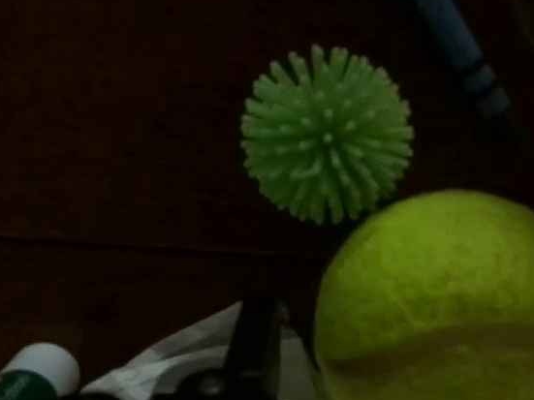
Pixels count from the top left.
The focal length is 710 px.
Copying the photo's arrangement of the lime tennis ball at pixel (463, 279) and the spiky green ball at pixel (328, 136) onto a shelf, which side would the spiky green ball at pixel (328, 136) occupy, left or right?
left

If the blue crayon at pixel (427, 0) were stacked directly on top of the spiky green ball at pixel (328, 136), which way would the blue crayon at pixel (427, 0) have to shift sideways in the image: right or left?
left

